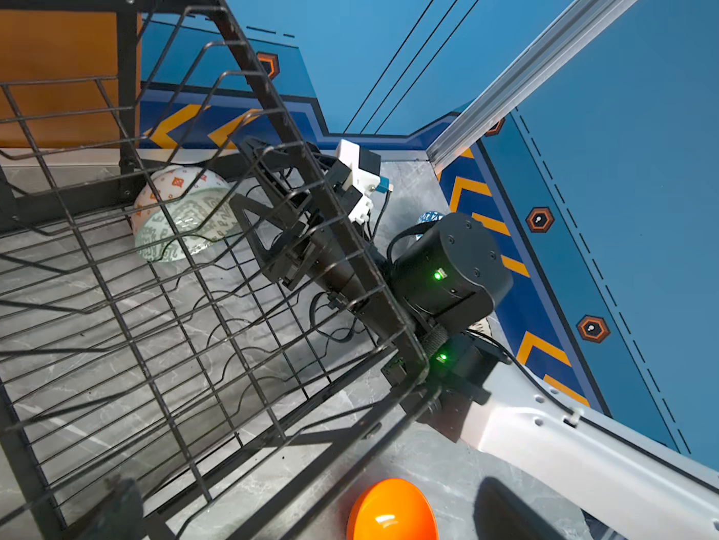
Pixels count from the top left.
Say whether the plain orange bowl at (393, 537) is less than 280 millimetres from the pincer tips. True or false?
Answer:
False
